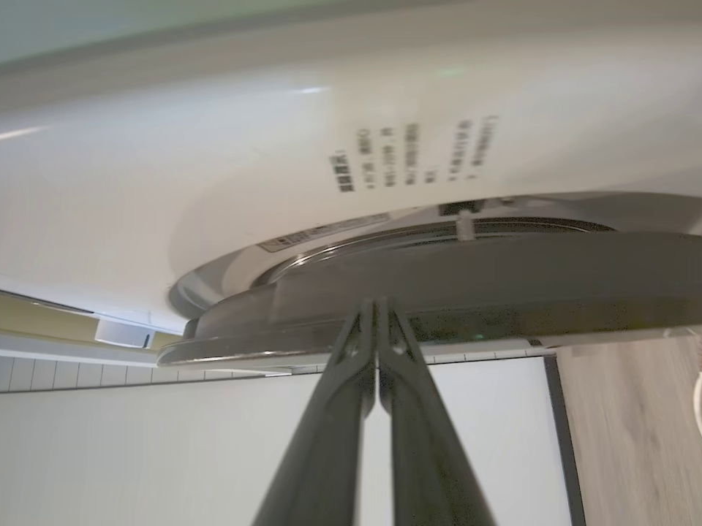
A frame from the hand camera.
Prompt: Compute the depth of the spot at pixel column 72, row 340 in camera coordinates. I need it in millimeters.
Response: 363

Prompt: depth from camera for the spot at pixel column 48, row 324
I need it in millimeters.
Response: 341

Prompt: Compute the depth difference, the spot at pixel column 217, row 400 minus the spot at pixel column 521, row 411. I need it in millimeters.
Response: 156

Prompt: what is distance of the spot at pixel column 26, row 346 to the camera
I need it in millimeters.
Response: 323

Prompt: What distance is the spot at pixel column 33, row 318 from the camera at? I need it in millimeters.
Response: 326

